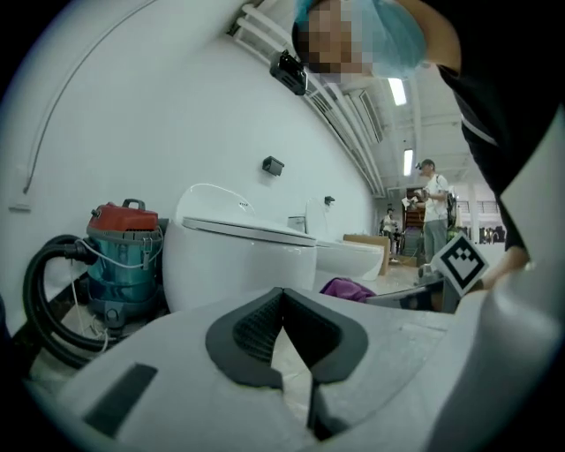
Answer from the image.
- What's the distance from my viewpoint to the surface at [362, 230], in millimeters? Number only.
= 3565
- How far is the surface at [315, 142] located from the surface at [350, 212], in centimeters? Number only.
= 173.1
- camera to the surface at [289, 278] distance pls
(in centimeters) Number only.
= 24.8
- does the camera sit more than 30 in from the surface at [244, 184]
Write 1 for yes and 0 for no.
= 1
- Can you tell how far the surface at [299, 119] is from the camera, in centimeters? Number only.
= 153.1
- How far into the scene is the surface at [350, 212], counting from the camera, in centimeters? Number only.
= 279.8
